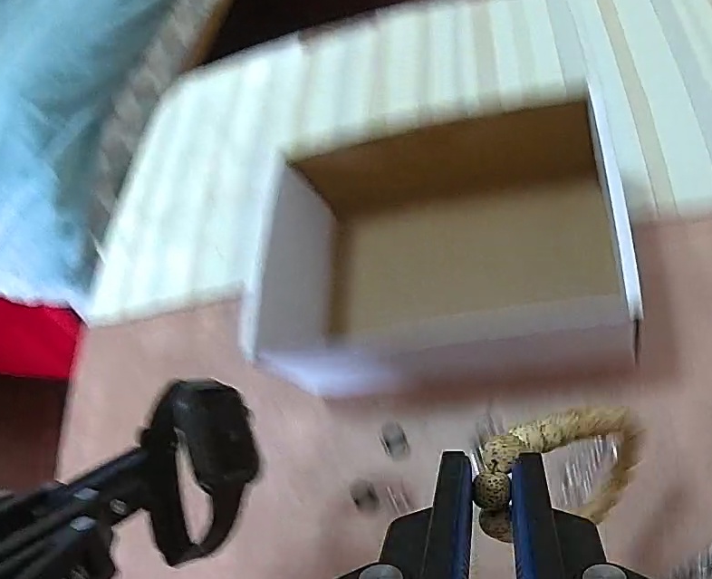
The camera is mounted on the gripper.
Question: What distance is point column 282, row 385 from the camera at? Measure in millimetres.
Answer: I'd estimate 336 mm.

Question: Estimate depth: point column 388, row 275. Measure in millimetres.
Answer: Point column 388, row 275 sits about 329 mm away.

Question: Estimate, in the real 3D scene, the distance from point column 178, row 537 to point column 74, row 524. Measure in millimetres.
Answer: ~48 mm

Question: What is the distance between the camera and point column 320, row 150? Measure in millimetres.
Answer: Estimated at 305 mm.

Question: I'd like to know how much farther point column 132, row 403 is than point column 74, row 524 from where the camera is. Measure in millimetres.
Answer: Estimated 242 mm.

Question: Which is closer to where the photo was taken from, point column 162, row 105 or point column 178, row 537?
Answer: That's point column 178, row 537.

